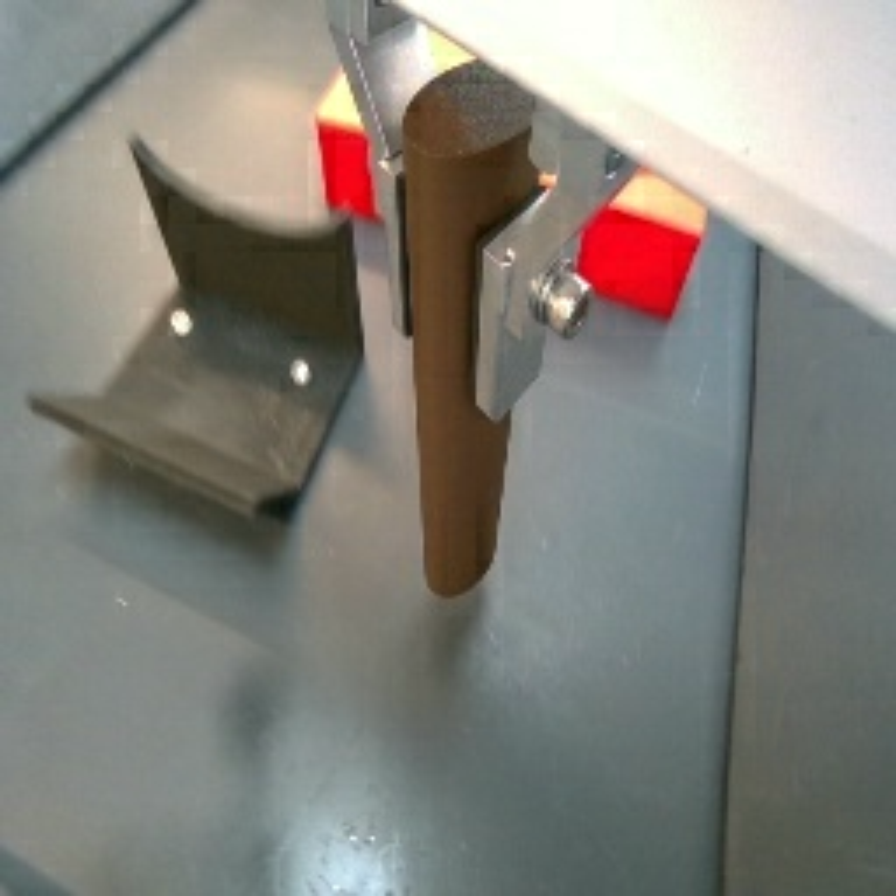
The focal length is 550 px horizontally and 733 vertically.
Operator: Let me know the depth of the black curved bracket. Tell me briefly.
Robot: Depth: 28.7 cm.
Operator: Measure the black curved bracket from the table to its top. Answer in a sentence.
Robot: It stands 5.9 cm high.
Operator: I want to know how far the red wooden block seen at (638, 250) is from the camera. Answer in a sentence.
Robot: It's 30.6 cm away.
